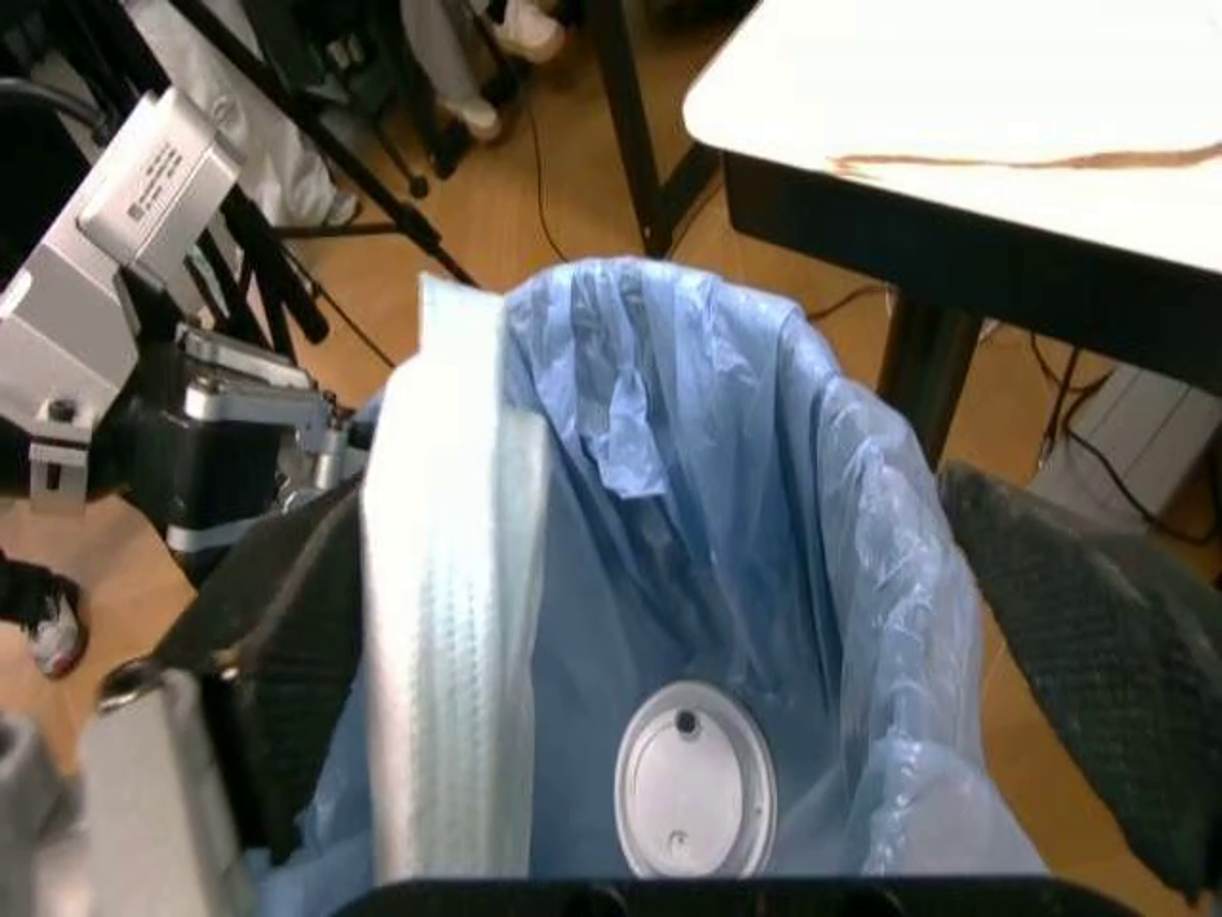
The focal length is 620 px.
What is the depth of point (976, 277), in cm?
22.4
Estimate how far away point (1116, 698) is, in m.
0.077
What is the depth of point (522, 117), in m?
1.980
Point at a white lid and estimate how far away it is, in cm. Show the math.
Position in the image: (695, 780)
Opposite edges: (615, 779), (774, 779)
Span in the image = 774 - 615 = 159 px
Real span ~ 8.2 cm
Depth = focal length * real span / span in the image = 620 * 8.2 / 159 = 32.0 cm
